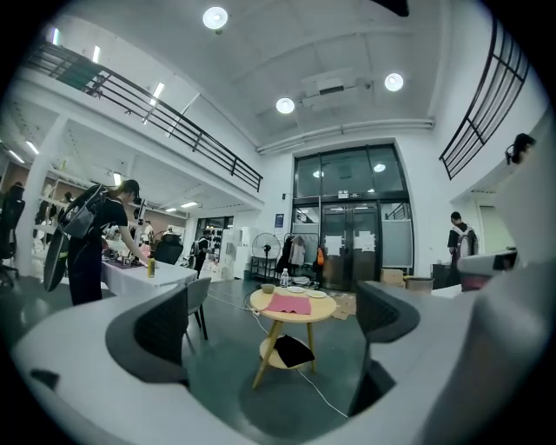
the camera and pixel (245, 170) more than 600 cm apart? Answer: No.
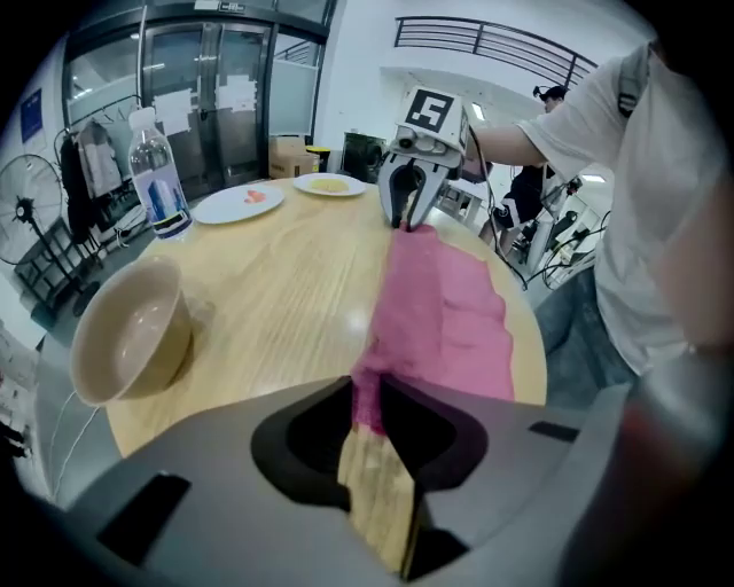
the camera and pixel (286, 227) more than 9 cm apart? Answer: Yes.
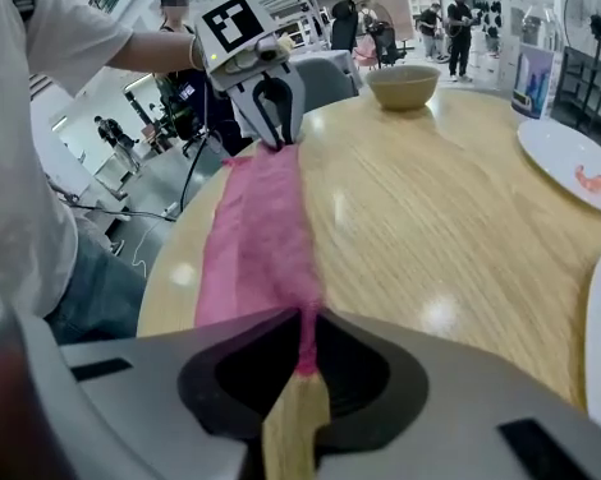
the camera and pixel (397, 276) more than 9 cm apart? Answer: Yes.
